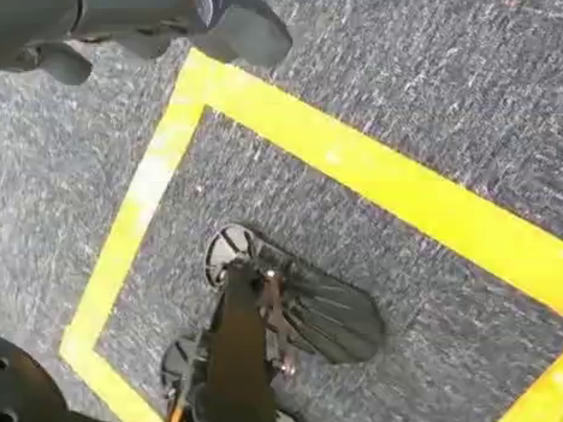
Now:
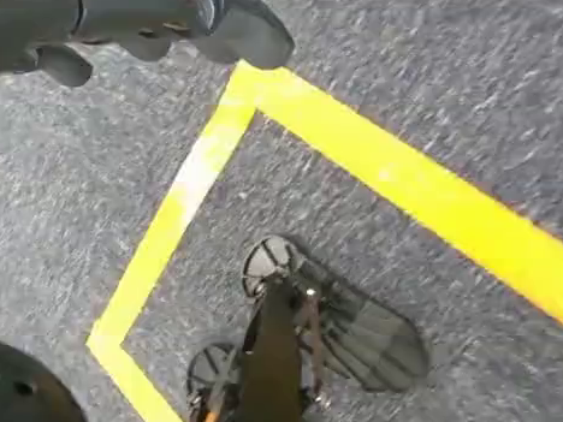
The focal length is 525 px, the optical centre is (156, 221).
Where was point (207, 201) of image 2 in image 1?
[166, 197]
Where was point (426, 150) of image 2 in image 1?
[366, 130]
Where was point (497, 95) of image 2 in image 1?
[424, 73]
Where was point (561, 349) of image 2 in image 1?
[501, 302]
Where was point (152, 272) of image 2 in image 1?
[118, 273]
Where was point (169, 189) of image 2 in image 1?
[127, 189]
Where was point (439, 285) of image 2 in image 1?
[389, 255]
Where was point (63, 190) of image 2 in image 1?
[23, 201]
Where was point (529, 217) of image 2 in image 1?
[463, 182]
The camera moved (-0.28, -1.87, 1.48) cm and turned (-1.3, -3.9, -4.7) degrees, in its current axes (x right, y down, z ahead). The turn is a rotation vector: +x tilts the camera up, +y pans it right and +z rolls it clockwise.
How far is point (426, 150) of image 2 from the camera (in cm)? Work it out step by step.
Same point in image 1: (366, 130)
Lens distortion: small
With the camera's turn undone = (366, 130) rotated by (1.3, 3.9, 4.7) degrees = (417, 134)
Disparity in y = 134 - 150 = -16 px
Pixels from centre = 134 - 221 = -87 px
Depth = (focal length * move down - pixels from centre * move ahead) / disparity = (525 * (-1.87) - (-87) * 1.48) / (-16) = (-981.75 - (-128.76)) / (-16) = -852.99 / (-16) = 53.3 cm
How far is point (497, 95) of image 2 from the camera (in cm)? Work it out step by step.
Same point in image 1: (424, 73)
Lens distortion: small
With the camera's turn undone = (424, 73) rotated by (1.3, 3.9, 4.7) degrees = (485, 79)
Disparity in y = 79 - 95 = -16 px
Pixels from centre = 79 - 221 = -142 px
Depth = (focal length * move down - pixels from centre * move ahead) / disparity = (525 * (-1.87) - (-142) * 1.48) / (-16) = (-981.75 - (-210.16)) / (-16) = -771.59 / (-16) = 48.2 cm
